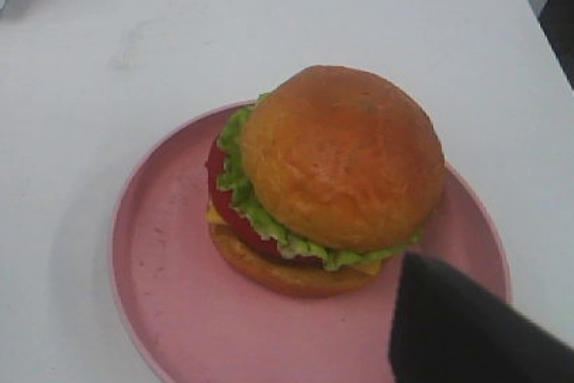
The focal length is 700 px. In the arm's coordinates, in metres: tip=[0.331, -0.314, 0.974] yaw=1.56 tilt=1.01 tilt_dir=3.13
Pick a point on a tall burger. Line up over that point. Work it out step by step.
Tall burger: at (331, 179)
Spot straight below the gripper: below the picture
Error right in the picture ≈ 0.071 m
Error up in the picture ≈ 0.126 m
Picture right, in the arm's axes = (cos(yaw), sin(yaw)) = (cos(1.56), sin(1.56)) = (0.011, 1.000)
Picture up, in the arm's axes = (-sin(yaw), cos(yaw)) = (-1.000, 0.011)
Move = error right × picture right + error up × picture up = 0.071 × (0.011, 1.000) + 0.126 × (-1.000, 0.011) = (-0.125, 0.072) m
Target = tip + move = (0.331, -0.314) + (-0.125, 0.072) = (0.206, -0.242) m
Length of the move = √((-0.125)² + 0.072²) = 0.144 m
Already lined up (within 0.02 m)? 0.144 ≥ 0.02, so no
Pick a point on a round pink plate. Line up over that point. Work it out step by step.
Round pink plate: at (303, 356)
Spot straight below the gripper: below the picture
Error right in the picture ≈ 0.066 m
Error up in the picture ≈ 0.074 m
Picture right, in the arm's axes = (cos(yaw), sin(yaw)) = (cos(1.56), sin(1.56)) = (0.011, 1.000)
Picture up, in the arm's axes = (-sin(yaw), cos(yaw)) = (-1.000, 0.011)
Move = error right × picture right + error up × picture up = 0.066 × (0.011, 1.000) + 0.074 × (-1.000, 0.011) = (-0.073, 0.067) m
Target = tip + move = (0.331, -0.314) + (-0.073, 0.067) = (0.258, -0.247) m
Length of the move = √((-0.073)² + 0.067²) = 0.099 m
Already lined up (within 0.02 m)? 0.099 ≥ 0.02, so no
